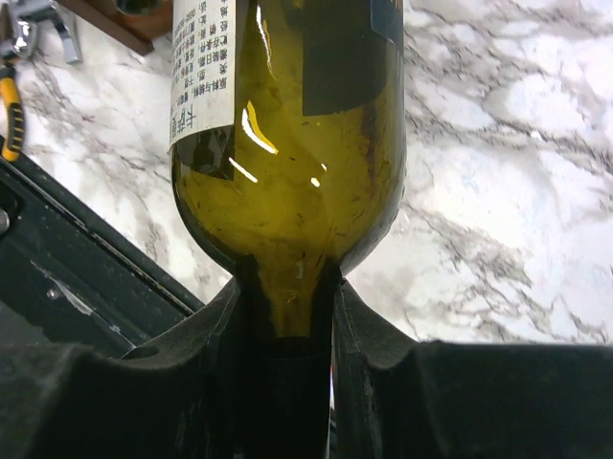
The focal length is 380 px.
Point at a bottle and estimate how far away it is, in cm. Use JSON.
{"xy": [288, 109], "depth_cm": 9.1}
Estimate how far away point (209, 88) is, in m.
0.091
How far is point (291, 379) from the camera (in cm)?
11.3
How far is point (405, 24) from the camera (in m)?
0.328
